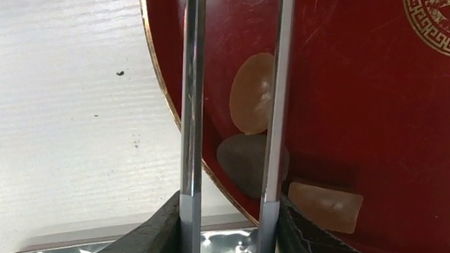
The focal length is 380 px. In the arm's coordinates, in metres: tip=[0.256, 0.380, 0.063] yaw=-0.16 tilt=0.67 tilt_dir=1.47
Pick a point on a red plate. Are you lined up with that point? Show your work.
Red plate: pixel (445, 103)
Spot straight below the gripper: (233, 175)
Error right in the image ≈ 0.104 m
Error up in the image ≈ 0.034 m
Image right, in the arm's axes = (cos(yaw), sin(yaw)) = (cos(-0.16), sin(-0.16)) = (0.987, -0.159)
Image up, in the arm's axes = (-sin(yaw), cos(yaw)) = (0.159, 0.987)
Move = error right × image right + error up × image up = 0.104 × (0.987, -0.159) + 0.034 × (0.159, 0.987) = (0.108, 0.017) m
Target = tip + move = (0.256, 0.380) + (0.108, 0.017) = (0.364, 0.397) m
Distance to move = √(0.108² + 0.017²) = 0.109 m
Lined up (within 0.02 m)? 0.109 ≥ 0.02, so no
